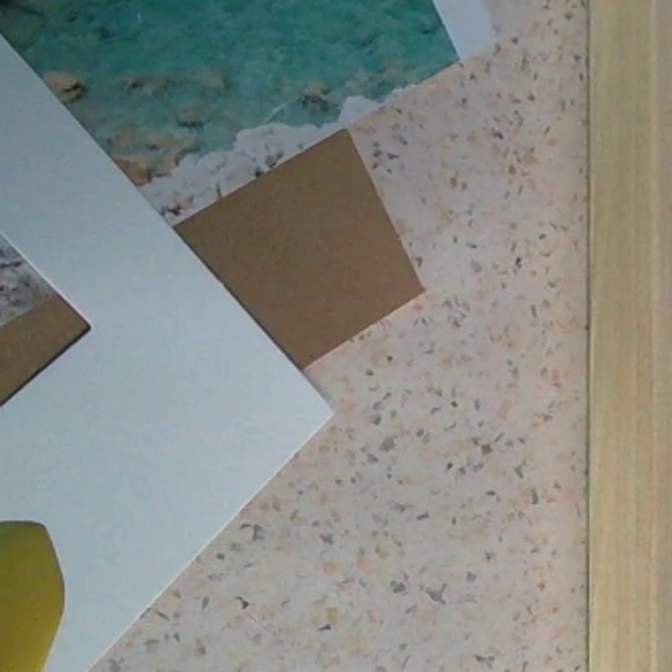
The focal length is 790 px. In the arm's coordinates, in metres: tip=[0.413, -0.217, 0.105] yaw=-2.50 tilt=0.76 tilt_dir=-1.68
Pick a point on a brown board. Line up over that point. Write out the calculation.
Brown board: at (303, 253)
Spot straight below the gripper: (221, 458)
Error right in the image ~ 0.018 m
Error up in the image ~ 0.045 m
Image right, in the arm's axes = (cos(yaw), sin(yaw)) = (cos(-2.50), sin(-2.50)) = (-0.801, -0.598)
Image up, in the arm's axes = (-sin(yaw), cos(yaw)) = (0.598, -0.801)
Move = error right * image right + error up * image up = 0.018 * (-0.801, -0.598) + 0.045 * (0.598, -0.801) = (0.012, -0.047) m
Target = tip + move = (0.413, -0.217) + (0.012, -0.047) = (0.425, -0.264) m
Distance to move = sqrt(0.012**2 + (-0.047)**2) = 0.049 m
Lined up already (within 0.02 m)? 0.049 >= 0.02, so no
